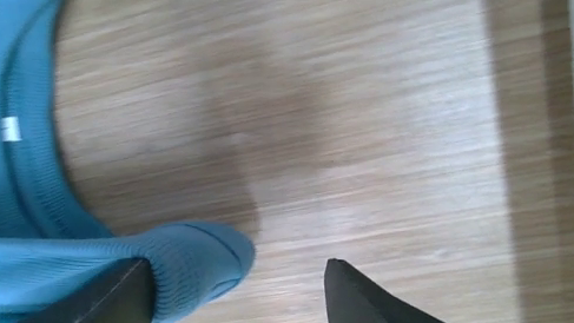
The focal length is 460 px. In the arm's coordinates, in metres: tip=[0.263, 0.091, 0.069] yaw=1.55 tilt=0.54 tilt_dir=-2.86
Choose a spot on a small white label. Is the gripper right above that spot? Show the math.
Small white label: pixel (12, 134)
Where the gripper would land: (263, 204)
Offset right in the image ≈ -0.112 m
Offset up in the image ≈ 0.029 m
Image right, in the arm's axes = (cos(yaw), sin(yaw)) = (cos(1.55), sin(1.55)) = (0.021, 1.000)
Image up, in the arm's axes = (-sin(yaw), cos(yaw)) = (-1.000, 0.021)
Move = offset right × image right + offset up × image up = -0.112 × (0.021, 1.000) + 0.029 × (-1.000, 0.021) = (-0.031, -0.111) m
Goal = tip + move = (0.263, 0.091) + (-0.031, -0.111) = (0.232, -0.020) m
Length of the move = √((-0.031)² + (-0.111)²) = 0.115 m
Lined up (within 0.02 m)? 0.115 ≥ 0.02, so no
